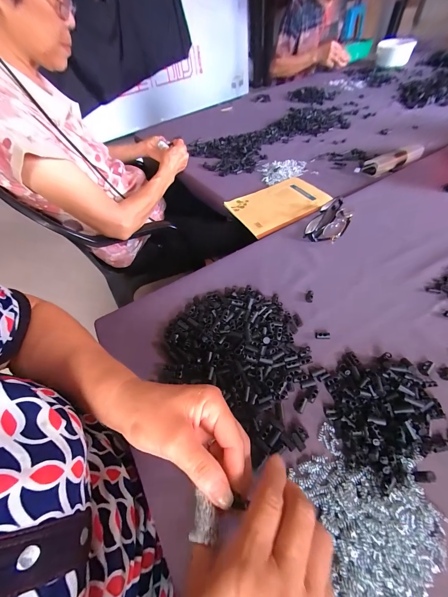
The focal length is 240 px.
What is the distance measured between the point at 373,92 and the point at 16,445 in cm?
160.9

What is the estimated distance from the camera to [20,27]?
0.411 m

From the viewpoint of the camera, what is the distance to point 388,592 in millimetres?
191

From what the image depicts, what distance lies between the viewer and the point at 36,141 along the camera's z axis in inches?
16.89

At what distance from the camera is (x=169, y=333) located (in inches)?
13.77

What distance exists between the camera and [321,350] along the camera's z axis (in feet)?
1.063

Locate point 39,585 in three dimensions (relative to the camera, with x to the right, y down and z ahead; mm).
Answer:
(-109, 170, 142)

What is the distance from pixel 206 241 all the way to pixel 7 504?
62.5 centimetres

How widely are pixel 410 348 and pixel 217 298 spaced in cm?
26.9

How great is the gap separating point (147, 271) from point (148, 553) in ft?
2.110

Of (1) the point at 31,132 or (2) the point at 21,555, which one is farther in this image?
(1) the point at 31,132

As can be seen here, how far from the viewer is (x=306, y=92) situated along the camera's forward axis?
103.9 centimetres

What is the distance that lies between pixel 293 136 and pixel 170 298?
0.750 m

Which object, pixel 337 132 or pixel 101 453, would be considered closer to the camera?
pixel 101 453

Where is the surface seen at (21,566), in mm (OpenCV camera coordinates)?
(-119, 157, 141)

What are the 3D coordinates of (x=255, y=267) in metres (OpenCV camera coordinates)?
(0.055, -0.055, 0.419)

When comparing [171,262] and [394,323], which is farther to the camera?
[171,262]

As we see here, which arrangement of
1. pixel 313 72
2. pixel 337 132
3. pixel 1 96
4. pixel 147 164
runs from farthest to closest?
pixel 313 72, pixel 147 164, pixel 337 132, pixel 1 96

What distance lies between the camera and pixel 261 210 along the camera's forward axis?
54.3 centimetres

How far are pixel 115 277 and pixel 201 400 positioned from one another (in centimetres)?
68.0

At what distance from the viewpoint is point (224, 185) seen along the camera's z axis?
0.682 meters

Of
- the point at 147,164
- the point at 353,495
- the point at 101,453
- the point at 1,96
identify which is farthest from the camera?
the point at 147,164

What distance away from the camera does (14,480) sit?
6.06 inches
